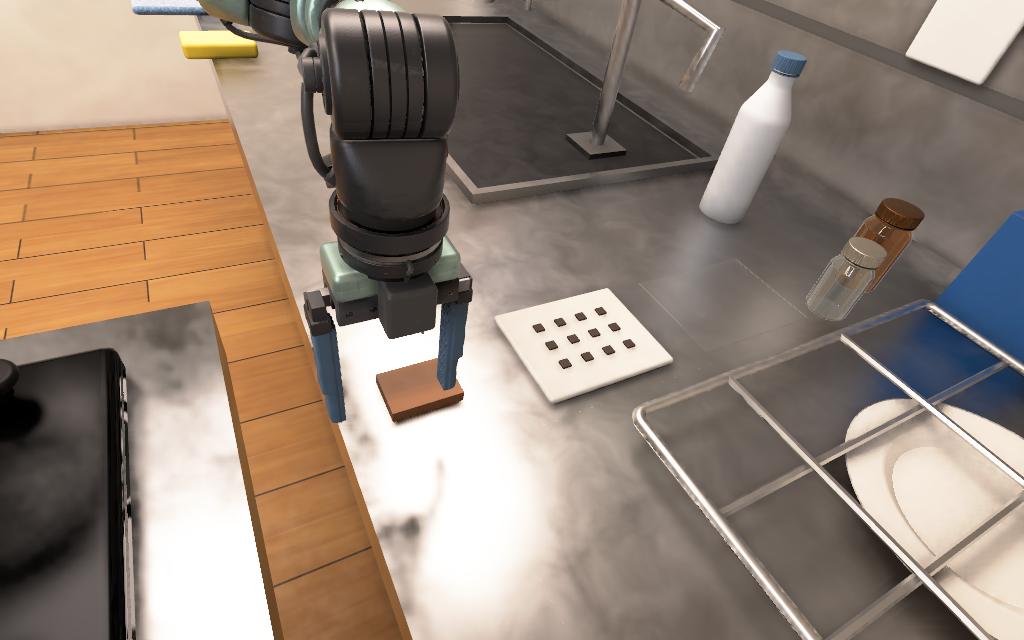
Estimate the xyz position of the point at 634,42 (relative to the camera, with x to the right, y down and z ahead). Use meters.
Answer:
(0.303, -0.686, 1.339)

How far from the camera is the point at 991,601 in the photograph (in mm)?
428

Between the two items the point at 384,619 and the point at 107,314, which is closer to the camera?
the point at 384,619

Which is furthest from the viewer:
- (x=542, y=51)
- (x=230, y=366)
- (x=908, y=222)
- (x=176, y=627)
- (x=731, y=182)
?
(x=230, y=366)

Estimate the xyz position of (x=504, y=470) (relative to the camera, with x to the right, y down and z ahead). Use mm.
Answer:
(-7, 131, 472)

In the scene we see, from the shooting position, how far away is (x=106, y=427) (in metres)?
0.392

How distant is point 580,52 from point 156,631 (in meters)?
1.436

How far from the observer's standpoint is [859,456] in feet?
1.689

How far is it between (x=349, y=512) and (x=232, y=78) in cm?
100.2

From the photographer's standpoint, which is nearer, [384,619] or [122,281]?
[384,619]

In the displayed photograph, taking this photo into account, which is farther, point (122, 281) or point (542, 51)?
point (122, 281)

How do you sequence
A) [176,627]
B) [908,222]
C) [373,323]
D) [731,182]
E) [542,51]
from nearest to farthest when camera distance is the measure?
1. [176,627]
2. [373,323]
3. [908,222]
4. [731,182]
5. [542,51]

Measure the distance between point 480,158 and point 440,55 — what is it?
653mm

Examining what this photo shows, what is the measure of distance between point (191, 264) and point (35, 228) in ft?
1.968

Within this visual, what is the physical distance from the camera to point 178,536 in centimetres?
37.6

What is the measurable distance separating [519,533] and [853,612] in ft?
0.877

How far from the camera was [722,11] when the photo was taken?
3.628ft

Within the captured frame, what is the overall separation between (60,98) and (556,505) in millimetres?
3061

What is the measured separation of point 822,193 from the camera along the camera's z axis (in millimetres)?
975

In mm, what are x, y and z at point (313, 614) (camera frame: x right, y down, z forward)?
(-434, 644, 1184)

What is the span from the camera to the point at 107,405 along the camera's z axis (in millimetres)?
405

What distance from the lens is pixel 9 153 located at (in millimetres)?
2297

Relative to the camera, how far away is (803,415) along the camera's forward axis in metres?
0.569
